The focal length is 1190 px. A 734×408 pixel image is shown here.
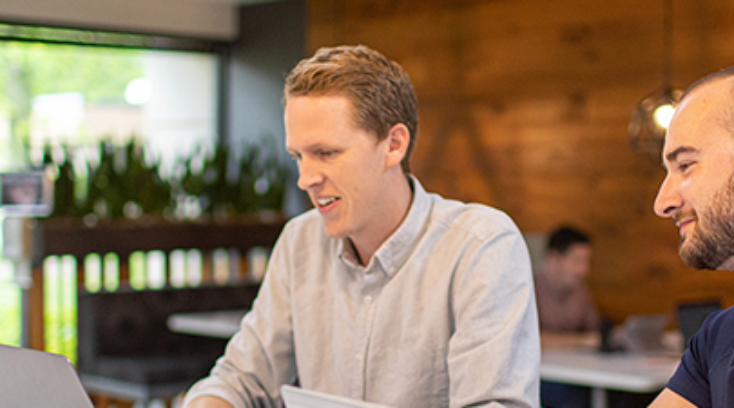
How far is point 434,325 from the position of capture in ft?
6.66

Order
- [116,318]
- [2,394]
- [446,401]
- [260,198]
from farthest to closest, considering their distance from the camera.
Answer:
[260,198]
[116,318]
[446,401]
[2,394]

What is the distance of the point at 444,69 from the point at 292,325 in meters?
4.52

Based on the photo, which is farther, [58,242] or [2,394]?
[58,242]

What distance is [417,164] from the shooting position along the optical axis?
6699 millimetres

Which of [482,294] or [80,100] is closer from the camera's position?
[482,294]

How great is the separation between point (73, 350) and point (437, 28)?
2647 millimetres

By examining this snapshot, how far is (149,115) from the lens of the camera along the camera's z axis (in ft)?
24.6

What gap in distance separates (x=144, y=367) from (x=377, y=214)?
11.2ft

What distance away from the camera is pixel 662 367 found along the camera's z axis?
385 centimetres

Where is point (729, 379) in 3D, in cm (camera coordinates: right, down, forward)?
(47, 23, 155)

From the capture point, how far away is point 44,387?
1554 millimetres

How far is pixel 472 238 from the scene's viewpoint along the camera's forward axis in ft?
6.66

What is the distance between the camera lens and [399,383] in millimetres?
2065

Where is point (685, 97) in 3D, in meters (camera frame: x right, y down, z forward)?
(0.40, -0.13, 1.48)

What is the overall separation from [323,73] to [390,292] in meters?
0.40

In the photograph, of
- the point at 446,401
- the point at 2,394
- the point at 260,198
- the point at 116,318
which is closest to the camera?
the point at 2,394

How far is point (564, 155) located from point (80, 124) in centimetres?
295

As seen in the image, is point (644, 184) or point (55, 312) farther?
point (55, 312)

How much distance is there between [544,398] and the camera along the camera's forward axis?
423cm

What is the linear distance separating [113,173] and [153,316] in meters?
0.94

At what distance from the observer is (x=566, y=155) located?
6.00 metres

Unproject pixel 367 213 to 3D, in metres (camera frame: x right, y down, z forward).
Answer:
(0.00, 0.02, 2.07)
